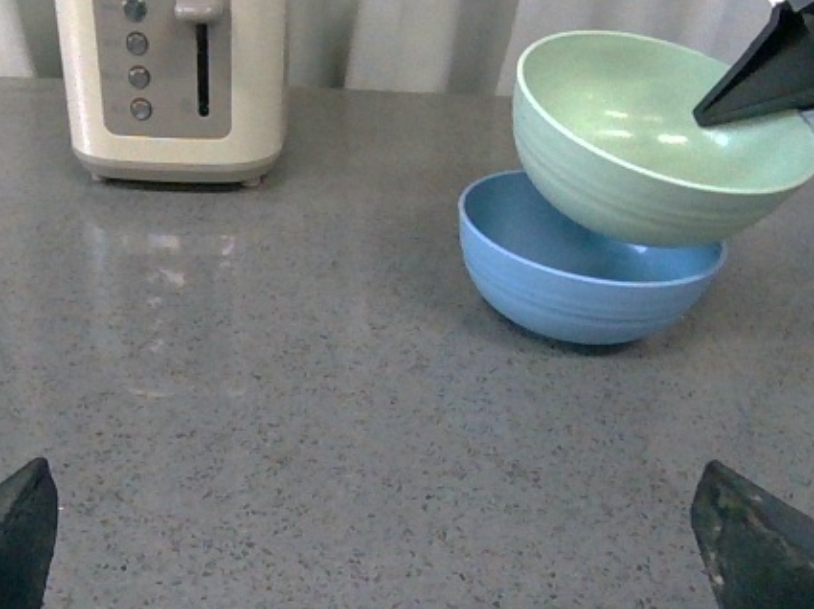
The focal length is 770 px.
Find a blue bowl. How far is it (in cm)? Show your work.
Pixel: (567, 282)
Endpoints: (460, 228), (689, 309)
Apparent size = √((689 - 460)² + (309 - 228)²) = 243 px
Actual size ≈ 11.4 cm
Depth = focal length × actual size / apparent size = 770 × 11.4 / 243 = 36.1 cm
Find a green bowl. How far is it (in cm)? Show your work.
Pixel: (661, 200)
Endpoints: (515, 98), (793, 191)
Apparent size = √((793 - 515)² + (191 - 98)²) = 293 px
Actual size ≈ 12.1 cm
Depth = focal length × actual size / apparent size = 770 × 12.1 / 293 = 31.8 cm
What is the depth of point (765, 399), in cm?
36.5
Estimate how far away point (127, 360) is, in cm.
36.9
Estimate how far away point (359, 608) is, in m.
0.256
